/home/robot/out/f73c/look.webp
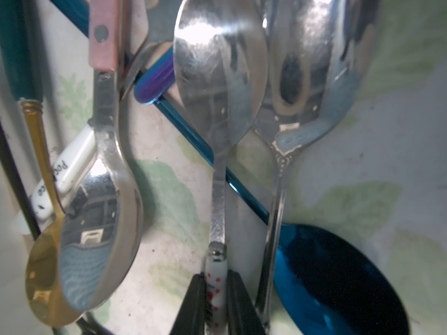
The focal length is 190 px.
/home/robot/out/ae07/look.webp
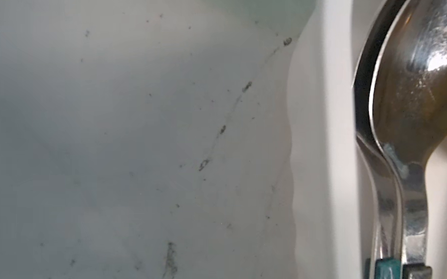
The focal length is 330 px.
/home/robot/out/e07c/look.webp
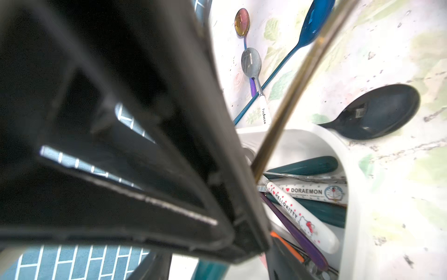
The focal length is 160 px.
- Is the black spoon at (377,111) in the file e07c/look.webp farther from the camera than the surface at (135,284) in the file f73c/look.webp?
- Yes.
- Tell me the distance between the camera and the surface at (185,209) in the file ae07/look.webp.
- 4.8 inches.
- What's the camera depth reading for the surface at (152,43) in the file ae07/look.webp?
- 4.9 inches.
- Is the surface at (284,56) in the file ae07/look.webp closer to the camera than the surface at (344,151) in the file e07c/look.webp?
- No.
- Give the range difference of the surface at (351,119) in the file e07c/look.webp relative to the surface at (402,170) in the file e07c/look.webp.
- 1.0 inches.
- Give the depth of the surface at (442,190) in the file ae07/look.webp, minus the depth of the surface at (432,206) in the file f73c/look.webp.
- 1.6 inches.
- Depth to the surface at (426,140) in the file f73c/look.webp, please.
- 3.0 inches.
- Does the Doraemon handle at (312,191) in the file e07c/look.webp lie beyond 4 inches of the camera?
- Yes.
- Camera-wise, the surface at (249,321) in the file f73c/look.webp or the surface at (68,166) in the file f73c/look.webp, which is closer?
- The surface at (249,321) in the file f73c/look.webp.
